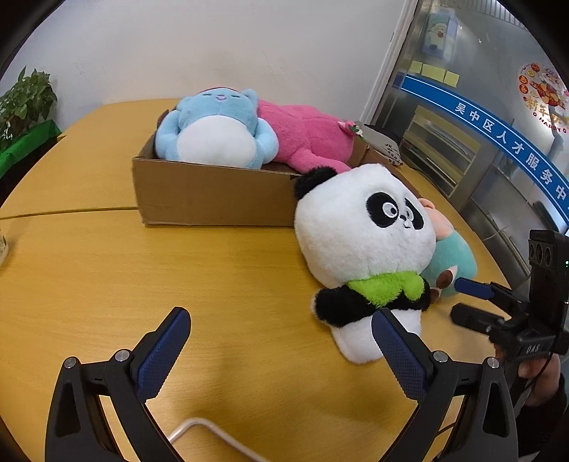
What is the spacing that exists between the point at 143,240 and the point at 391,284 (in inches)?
10.40

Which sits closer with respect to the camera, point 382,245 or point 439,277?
point 382,245

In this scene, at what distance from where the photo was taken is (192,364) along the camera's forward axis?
150mm

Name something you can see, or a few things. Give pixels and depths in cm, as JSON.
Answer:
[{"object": "cardboard box", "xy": [213, 198], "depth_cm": 22.6}, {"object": "table", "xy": [178, 270], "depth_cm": 20.4}]

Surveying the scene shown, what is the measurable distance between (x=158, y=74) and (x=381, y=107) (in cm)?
111.0

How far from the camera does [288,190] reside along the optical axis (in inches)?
9.58

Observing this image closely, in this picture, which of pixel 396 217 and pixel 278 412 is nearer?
pixel 278 412

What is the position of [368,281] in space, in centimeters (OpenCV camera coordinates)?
(7.7, 3.4, 17.9)

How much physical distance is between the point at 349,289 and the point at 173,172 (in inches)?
7.79

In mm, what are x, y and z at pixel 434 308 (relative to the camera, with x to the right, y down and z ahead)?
(225, 97, 252)

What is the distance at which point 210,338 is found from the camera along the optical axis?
168mm

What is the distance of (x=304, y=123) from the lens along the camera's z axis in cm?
37.4

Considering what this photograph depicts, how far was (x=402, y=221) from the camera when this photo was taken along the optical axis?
17.5cm

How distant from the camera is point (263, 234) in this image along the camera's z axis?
27.7 cm

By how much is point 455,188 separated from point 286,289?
880mm

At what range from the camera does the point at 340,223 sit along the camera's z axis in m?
0.178

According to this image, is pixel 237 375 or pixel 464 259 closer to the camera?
pixel 237 375

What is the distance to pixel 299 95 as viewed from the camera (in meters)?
0.843
